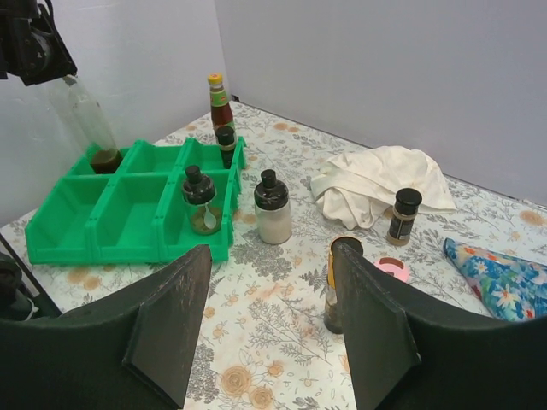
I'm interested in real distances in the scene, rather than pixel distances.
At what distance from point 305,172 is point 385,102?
241mm

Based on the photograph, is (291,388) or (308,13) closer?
(291,388)

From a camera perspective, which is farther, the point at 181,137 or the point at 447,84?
the point at 181,137

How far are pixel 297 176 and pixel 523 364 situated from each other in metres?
0.730

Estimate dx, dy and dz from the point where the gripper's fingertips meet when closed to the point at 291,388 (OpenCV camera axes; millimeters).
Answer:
(25, 219, 293)

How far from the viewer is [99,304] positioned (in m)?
0.081

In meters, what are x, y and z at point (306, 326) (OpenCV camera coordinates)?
(0.049, 0.177, 0.503)

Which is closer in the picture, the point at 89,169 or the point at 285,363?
the point at 285,363

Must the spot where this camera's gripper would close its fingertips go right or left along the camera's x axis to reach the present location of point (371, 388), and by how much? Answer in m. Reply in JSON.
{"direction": "right", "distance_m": 0.028}

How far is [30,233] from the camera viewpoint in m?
0.586

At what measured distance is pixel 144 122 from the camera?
91.6 cm

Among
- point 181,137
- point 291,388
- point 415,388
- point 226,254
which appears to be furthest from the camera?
point 181,137

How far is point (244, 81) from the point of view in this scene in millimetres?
1029

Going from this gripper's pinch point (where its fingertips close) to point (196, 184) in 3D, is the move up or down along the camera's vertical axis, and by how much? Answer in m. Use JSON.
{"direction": "up", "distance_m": 0.060}

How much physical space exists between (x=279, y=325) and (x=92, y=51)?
0.715 metres

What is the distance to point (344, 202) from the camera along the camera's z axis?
627 mm

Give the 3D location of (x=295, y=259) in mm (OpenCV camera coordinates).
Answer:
(38, 89, 597)

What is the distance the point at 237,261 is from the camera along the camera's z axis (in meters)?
0.601

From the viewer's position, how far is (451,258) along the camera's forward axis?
0.562 m

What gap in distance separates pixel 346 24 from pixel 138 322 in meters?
0.801

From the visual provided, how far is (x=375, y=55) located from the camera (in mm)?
721

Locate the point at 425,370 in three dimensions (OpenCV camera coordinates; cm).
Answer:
(2.8, 2.9, 6.0)

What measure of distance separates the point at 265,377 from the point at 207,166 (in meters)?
0.508

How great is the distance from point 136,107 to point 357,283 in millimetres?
915

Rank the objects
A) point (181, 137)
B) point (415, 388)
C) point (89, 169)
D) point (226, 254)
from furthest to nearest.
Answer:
1. point (181, 137)
2. point (89, 169)
3. point (226, 254)
4. point (415, 388)

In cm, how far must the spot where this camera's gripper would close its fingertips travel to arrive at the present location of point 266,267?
44.6

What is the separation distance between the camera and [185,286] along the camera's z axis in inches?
4.19
